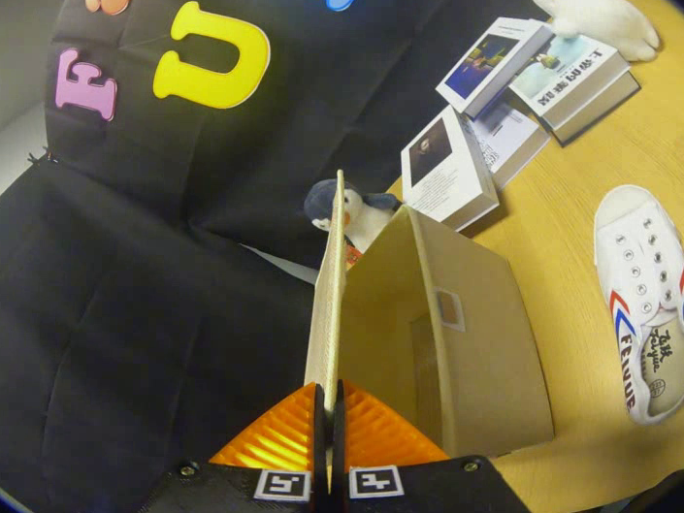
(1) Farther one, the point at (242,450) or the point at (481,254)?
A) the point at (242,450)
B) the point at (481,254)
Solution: B
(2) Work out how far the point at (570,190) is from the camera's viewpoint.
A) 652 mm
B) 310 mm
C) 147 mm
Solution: B
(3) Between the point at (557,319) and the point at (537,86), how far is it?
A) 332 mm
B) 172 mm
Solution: A
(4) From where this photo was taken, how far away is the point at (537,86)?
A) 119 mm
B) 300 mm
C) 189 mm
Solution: B
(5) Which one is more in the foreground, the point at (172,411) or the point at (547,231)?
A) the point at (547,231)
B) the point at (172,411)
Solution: A
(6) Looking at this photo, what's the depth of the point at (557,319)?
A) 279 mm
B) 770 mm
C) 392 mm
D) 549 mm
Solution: A
